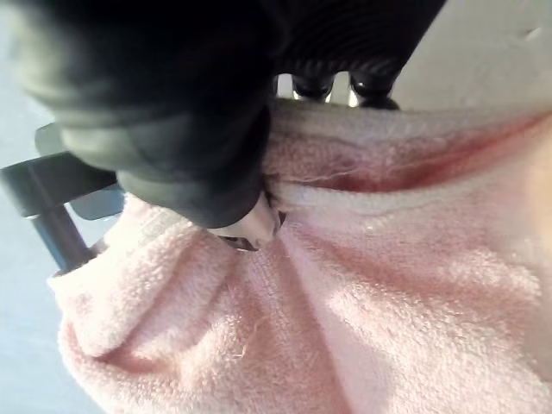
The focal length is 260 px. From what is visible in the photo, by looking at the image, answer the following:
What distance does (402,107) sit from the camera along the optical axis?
0.430 feet

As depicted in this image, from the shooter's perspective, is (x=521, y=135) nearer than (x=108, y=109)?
No

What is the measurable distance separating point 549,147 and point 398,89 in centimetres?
8.2

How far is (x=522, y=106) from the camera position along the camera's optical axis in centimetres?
13.4

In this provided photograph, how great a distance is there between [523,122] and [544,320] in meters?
0.10

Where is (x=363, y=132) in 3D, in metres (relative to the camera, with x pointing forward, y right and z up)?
(0.101, 0.037, 0.032)

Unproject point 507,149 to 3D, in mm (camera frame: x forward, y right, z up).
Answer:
(131, 121, 34)

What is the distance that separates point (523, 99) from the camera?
133mm

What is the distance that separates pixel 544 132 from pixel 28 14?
0.641 ft

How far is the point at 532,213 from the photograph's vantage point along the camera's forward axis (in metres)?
0.13

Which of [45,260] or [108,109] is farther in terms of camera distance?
[45,260]

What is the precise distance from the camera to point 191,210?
7.1cm

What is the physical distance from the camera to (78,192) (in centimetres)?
15.8

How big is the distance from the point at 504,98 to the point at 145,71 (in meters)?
0.17

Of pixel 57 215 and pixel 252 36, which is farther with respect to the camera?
pixel 57 215

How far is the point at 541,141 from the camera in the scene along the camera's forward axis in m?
0.13

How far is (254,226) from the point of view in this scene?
8.8cm
